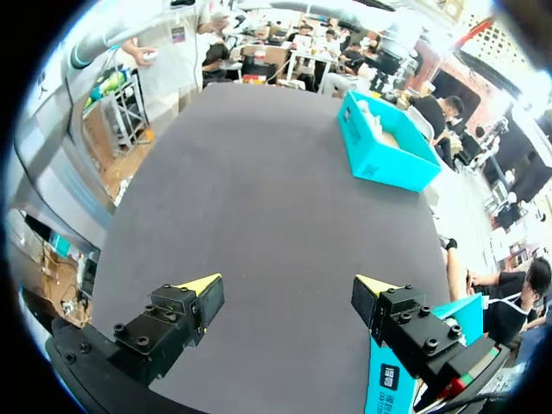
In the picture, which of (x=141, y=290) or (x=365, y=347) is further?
(x=365, y=347)

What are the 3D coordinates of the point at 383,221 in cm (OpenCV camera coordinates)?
(25.6, 2.4, 44.2)

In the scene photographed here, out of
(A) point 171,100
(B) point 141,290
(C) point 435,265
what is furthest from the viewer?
(A) point 171,100

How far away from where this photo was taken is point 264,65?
1.821 meters

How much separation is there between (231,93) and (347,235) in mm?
766

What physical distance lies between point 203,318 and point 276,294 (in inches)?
9.95

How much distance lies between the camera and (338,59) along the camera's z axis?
201.9cm

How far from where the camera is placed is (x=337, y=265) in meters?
0.361

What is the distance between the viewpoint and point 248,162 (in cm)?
46.2

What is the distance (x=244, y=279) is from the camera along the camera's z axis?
0.316 metres

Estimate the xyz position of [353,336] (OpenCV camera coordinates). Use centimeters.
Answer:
(13.0, 25.0, 28.5)

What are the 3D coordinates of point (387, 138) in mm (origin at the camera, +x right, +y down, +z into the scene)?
(446, -332, 681)

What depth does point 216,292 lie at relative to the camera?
102 mm

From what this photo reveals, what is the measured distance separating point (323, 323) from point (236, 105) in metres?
0.763

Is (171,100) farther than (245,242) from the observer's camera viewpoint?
Yes

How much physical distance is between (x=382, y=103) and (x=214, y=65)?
2.463 metres

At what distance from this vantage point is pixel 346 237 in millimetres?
398

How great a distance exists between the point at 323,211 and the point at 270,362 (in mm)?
345

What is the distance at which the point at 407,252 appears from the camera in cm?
40.6

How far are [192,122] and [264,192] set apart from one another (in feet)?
1.332

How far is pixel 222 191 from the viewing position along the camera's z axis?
0.403 m

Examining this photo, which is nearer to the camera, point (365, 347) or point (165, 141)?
point (365, 347)

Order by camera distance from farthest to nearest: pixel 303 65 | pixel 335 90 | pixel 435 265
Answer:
pixel 303 65 > pixel 335 90 > pixel 435 265
